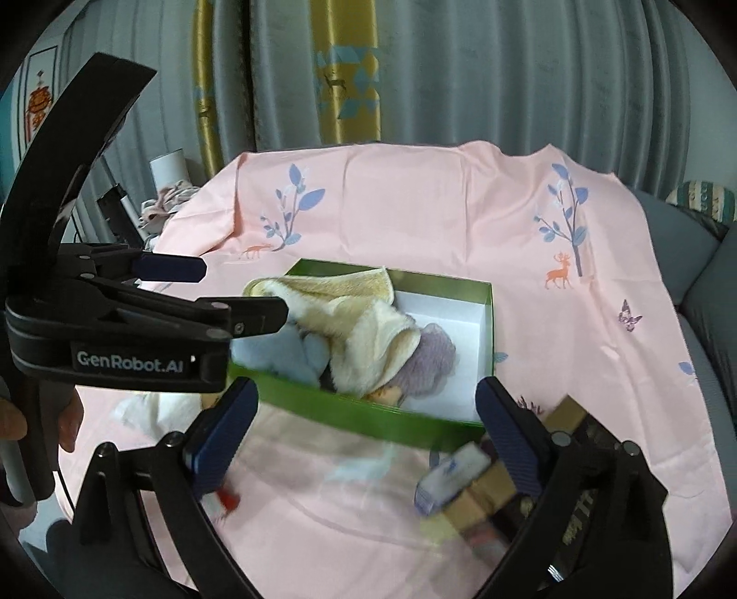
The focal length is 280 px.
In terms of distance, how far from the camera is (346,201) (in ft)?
1.793

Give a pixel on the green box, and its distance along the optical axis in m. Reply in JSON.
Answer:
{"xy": [369, 414], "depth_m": 0.225}

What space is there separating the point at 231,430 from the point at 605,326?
49.8cm

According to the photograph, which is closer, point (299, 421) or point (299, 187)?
point (299, 421)

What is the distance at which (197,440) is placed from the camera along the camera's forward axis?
0.066 m

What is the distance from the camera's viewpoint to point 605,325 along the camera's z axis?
340 mm

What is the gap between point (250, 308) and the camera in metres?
0.115

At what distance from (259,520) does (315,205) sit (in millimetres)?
552

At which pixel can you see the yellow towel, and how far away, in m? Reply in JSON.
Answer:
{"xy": [349, 312], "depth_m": 0.265}

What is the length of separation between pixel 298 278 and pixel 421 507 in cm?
27.4

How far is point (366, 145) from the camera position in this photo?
22.05 inches

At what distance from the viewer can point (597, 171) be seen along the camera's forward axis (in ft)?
2.328

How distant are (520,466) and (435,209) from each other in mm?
502

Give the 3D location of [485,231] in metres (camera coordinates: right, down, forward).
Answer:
(0.218, -0.133, 0.493)

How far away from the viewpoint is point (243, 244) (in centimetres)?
60.4

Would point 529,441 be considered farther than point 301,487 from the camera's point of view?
No

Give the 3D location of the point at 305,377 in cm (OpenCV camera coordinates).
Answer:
(-6.1, 7.1, 25.2)

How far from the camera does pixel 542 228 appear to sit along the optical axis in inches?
17.85

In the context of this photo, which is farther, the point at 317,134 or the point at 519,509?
the point at 317,134
